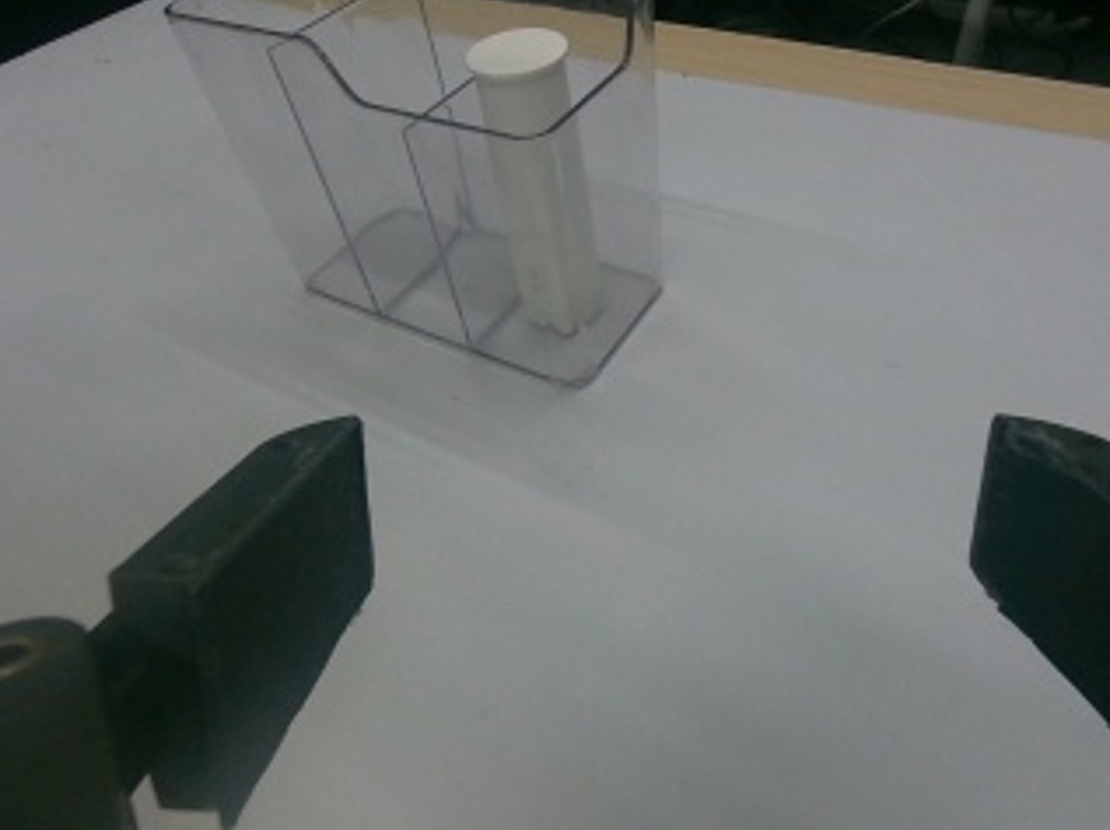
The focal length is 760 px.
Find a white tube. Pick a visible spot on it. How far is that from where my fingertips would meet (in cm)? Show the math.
Where the fingertips would meet: at (661, 453), depth ≈ 11.2 cm
White tube: at (516, 61), depth ≈ 20.3 cm
Ahead = object depth − fingertip depth = 20.3 − 11.2 = 9.1 cm
Right of the fingertips ≈ -3.1 cm
Down from the fingertips ≈ -9.9 cm
Distance = √(ahead² + right² + down²) = √(9.1² + (-3.1)² + (-9.9)²) = 13.8 cm
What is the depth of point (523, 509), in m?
0.21
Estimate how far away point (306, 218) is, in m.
0.25
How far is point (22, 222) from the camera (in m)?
0.34
